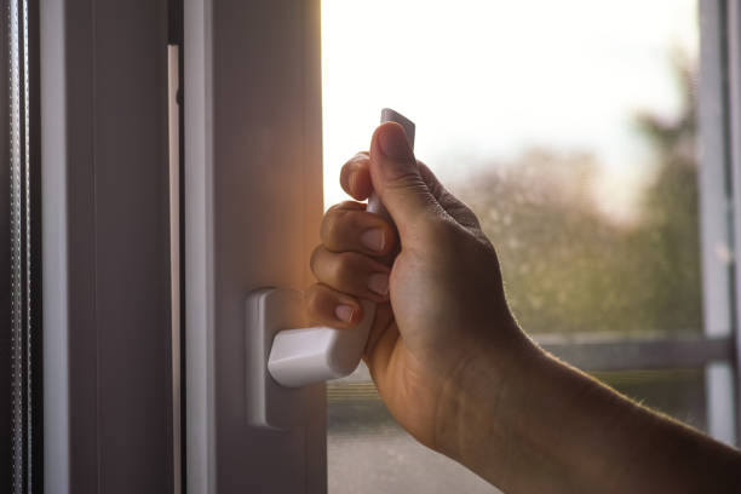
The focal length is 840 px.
Let me know the depth of the handle lever @ (326, 340).
15.5 inches.
Estimate how far point (355, 182) lies from the handle lever @ (326, 340) in the physical scene.
3.6 inches.
If I'm looking through this camera, how far away is point (355, 182)?
17.3 inches.
Depth estimate for point (99, 331), please.
15.3 inches.
Please tell me the depth of point (174, 235) as seen from the camera.
16.4 inches.
Say the depth of point (107, 17).
15.5 inches.
